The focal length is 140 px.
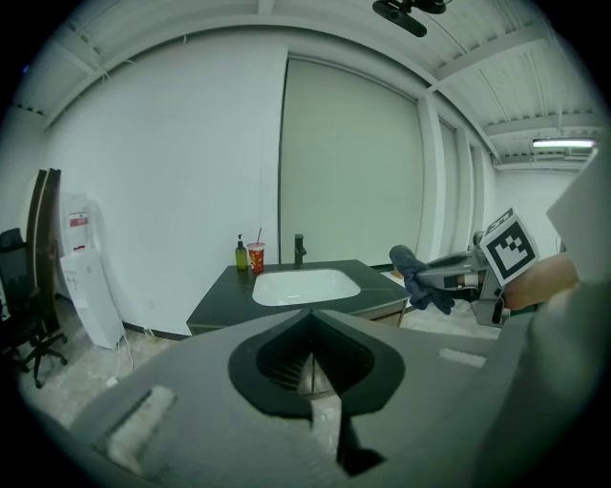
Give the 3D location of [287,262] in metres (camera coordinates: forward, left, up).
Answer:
(1.147, 0.156, -0.182)

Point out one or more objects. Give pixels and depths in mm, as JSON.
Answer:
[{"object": "dark tap", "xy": [299, 251], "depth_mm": 742}, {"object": "green bottle", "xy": [241, 253], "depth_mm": 668}, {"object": "cloth", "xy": [407, 262], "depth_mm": 231}]

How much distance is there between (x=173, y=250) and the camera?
0.719 m

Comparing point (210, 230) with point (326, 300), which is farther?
point (210, 230)

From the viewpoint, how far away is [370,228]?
124.4 cm

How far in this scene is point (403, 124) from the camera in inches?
43.31

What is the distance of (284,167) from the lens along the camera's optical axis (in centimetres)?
100.4

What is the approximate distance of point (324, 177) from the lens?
1.076 m

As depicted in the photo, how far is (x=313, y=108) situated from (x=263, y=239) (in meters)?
1.122

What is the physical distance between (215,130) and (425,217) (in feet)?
6.535

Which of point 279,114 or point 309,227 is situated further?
point 309,227

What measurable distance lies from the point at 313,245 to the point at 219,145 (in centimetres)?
96.1

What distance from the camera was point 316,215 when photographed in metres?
1.124

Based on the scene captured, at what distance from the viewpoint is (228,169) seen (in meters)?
0.722

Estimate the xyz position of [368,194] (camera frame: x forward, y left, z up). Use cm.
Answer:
(117.7, -54.2, 39.8)

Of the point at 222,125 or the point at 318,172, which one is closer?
the point at 222,125

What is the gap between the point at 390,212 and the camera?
49.42 inches

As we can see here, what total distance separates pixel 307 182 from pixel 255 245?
2.167 feet
